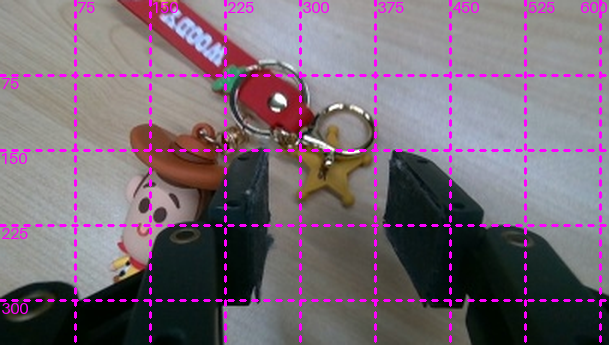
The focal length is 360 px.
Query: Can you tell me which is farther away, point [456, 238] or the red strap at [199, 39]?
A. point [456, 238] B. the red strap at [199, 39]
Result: B. the red strap at [199, 39]
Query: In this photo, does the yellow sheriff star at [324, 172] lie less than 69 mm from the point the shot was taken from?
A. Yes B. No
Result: B. No
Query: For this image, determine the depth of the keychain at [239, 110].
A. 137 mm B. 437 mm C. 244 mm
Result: A. 137 mm
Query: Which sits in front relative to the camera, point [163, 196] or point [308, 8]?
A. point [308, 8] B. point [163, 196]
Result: B. point [163, 196]
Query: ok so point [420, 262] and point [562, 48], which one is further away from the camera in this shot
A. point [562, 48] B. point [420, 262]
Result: A. point [562, 48]
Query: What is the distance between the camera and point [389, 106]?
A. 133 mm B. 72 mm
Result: A. 133 mm
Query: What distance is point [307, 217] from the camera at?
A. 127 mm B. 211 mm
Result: A. 127 mm
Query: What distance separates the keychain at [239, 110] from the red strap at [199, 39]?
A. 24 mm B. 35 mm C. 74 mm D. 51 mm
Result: B. 35 mm
